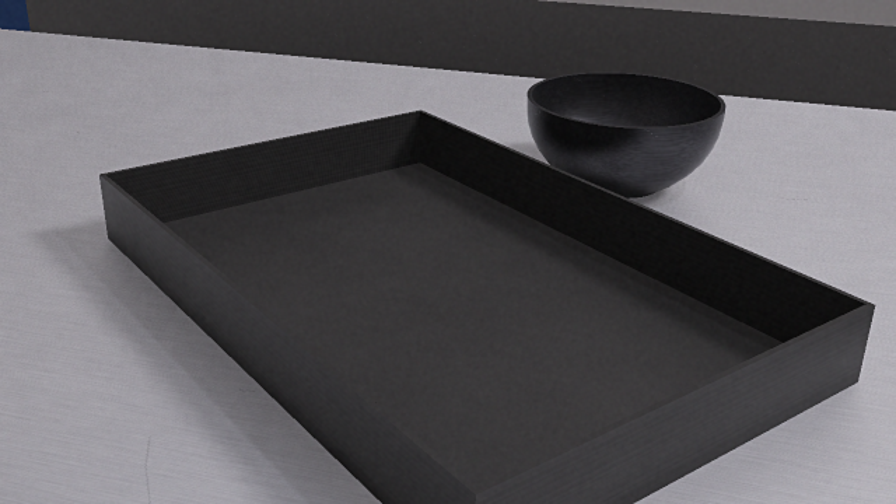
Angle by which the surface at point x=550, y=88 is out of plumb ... 4 deg
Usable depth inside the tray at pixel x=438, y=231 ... 3.1 cm
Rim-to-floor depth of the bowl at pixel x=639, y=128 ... 4.5 cm
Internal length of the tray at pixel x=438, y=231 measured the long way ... 28.1 cm
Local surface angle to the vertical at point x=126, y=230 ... 0 deg
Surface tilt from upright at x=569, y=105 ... 16 deg
